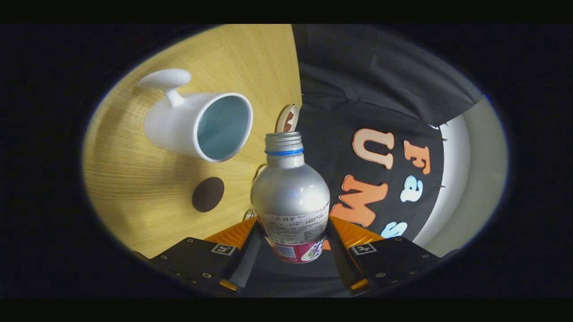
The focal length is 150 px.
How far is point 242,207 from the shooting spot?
17.54 inches

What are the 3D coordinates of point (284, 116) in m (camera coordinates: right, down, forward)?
(-0.026, -0.204, 0.493)

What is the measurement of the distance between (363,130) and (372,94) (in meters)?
0.30

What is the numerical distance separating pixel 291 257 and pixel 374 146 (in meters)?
0.90

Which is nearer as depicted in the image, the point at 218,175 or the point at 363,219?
the point at 218,175

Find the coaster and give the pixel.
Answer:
(287, 118)

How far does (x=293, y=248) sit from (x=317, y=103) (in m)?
0.93

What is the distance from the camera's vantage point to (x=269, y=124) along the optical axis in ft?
1.44

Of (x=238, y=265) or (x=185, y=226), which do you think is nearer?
(x=238, y=265)

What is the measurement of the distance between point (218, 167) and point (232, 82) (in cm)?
18.8

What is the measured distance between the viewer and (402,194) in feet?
2.44

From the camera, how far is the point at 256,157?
1.440 ft

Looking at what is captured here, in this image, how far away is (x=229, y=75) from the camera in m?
0.18

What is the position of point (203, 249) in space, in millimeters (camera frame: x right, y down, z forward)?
(-54, 59, 65)

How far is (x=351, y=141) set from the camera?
32.79 inches

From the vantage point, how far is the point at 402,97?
0.64m

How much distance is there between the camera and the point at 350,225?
4.48 inches

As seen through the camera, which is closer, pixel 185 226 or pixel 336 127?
pixel 185 226
